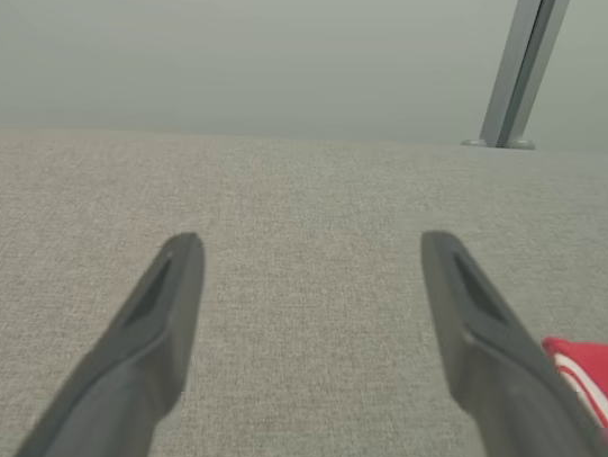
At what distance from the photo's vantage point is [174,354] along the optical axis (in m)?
0.083

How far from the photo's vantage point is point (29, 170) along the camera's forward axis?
0.362m

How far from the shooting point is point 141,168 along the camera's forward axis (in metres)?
0.369

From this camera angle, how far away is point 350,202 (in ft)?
1.116

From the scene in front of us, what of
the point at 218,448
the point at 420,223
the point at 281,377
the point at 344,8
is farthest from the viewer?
the point at 344,8

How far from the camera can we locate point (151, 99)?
707 millimetres

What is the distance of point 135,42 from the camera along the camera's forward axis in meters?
0.663

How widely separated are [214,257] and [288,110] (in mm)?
471

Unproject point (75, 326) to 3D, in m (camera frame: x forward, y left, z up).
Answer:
(0.242, 0.097, -0.042)

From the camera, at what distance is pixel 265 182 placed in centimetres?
35.6

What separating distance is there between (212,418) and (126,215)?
5.77 inches

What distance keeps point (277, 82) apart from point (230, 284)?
0.482m

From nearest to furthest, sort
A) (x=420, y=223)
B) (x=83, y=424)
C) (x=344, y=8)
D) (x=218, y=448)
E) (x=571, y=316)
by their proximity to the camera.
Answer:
1. (x=83, y=424)
2. (x=218, y=448)
3. (x=571, y=316)
4. (x=420, y=223)
5. (x=344, y=8)

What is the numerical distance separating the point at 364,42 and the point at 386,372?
0.533 metres

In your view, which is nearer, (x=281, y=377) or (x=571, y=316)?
(x=281, y=377)

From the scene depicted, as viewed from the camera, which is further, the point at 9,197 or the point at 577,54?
the point at 577,54

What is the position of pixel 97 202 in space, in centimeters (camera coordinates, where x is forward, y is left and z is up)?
(32.6, 12.0, 1.6)

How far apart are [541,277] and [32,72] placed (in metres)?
0.643

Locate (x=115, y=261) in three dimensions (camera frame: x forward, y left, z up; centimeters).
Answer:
(28.0, 9.3, -1.6)

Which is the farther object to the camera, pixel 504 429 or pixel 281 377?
pixel 281 377

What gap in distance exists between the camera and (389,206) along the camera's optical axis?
0.338 meters

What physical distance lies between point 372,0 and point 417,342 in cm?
51.8

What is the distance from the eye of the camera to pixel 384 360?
9.25 inches
